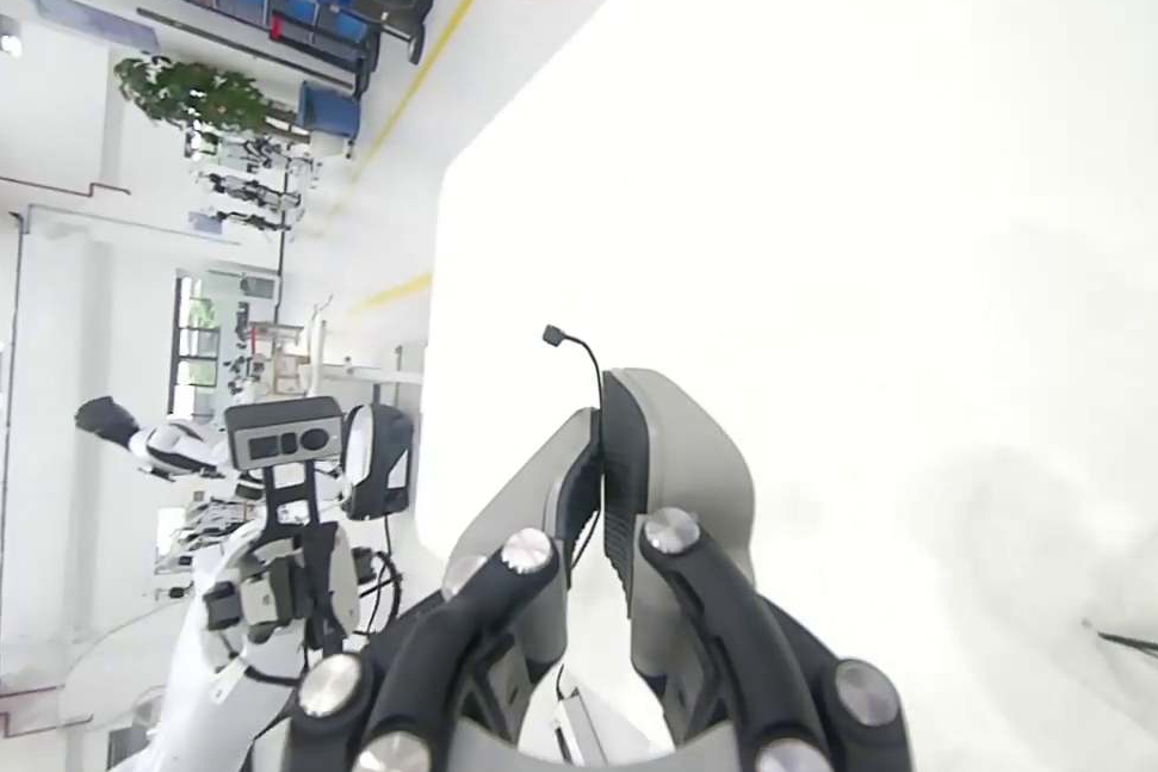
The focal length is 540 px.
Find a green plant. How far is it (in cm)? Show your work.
Pixel: (173, 91)
Endpoints: (195, 126), (206, 64)
Apparent span = √((206 - 195)² + (126 - 64)²) = 63 px
Physical span ≈ 50.0 cm
Distance = focal length × physical span / apparent span = 540 × 50.0 / 63 = 428.6 cm
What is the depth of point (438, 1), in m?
3.21
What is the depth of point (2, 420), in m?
4.57
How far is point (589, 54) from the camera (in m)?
0.48
